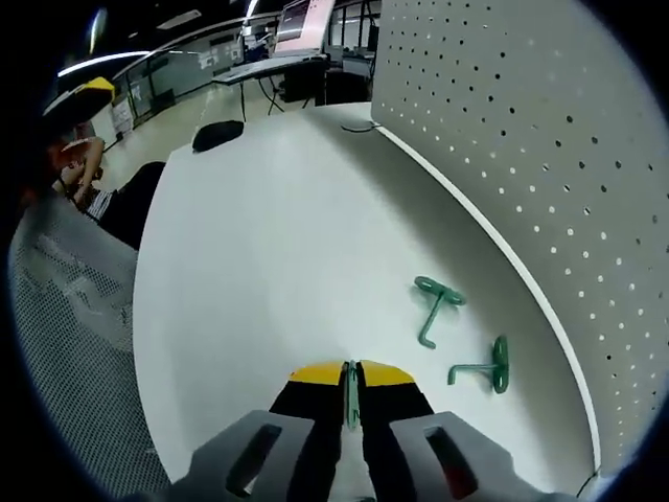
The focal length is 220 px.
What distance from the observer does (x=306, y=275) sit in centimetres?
16.8

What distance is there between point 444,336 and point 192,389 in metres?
0.19

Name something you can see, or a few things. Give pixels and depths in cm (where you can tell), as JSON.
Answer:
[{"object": "pegboard", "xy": [544, 136]}, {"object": "white table", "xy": [261, 230], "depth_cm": 19.2}]

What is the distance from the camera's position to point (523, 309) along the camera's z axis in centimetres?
15.4

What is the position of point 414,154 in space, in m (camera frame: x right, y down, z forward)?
(0.096, -0.147, 0.283)

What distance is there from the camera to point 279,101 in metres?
2.74

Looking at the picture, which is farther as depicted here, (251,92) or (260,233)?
(251,92)

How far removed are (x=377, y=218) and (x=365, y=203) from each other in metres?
0.02

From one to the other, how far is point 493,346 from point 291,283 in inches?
6.62

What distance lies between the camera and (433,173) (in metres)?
0.26

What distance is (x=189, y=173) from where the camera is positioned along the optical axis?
0.25 meters

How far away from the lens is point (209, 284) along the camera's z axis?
0.16 meters

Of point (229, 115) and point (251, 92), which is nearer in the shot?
point (229, 115)

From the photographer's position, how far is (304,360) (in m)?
0.13

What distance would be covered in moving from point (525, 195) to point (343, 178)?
0.636ft

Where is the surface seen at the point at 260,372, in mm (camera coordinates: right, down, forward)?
(-57, 76, 123)

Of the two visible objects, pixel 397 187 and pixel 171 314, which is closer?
pixel 171 314

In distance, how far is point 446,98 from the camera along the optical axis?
181 millimetres
